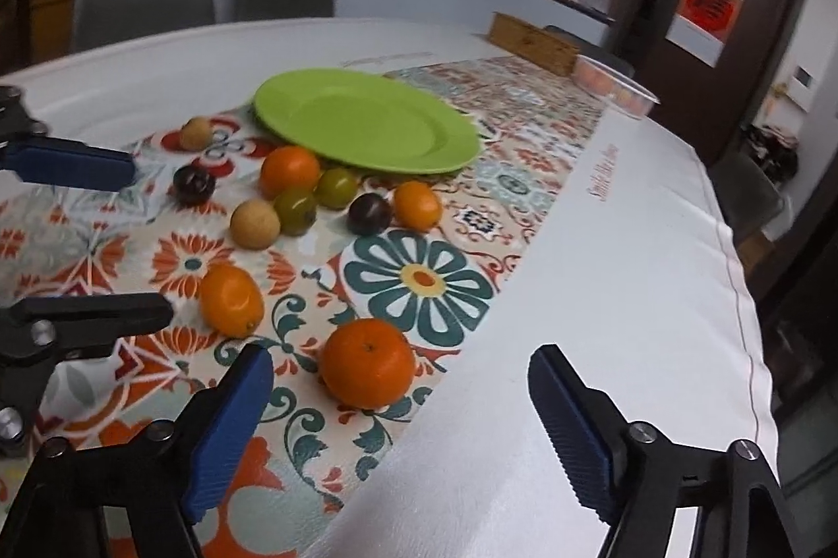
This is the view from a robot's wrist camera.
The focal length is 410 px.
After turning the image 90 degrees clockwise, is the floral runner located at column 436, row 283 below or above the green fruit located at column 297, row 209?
Below.
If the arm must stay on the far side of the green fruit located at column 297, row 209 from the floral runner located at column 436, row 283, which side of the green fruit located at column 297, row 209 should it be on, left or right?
Left.
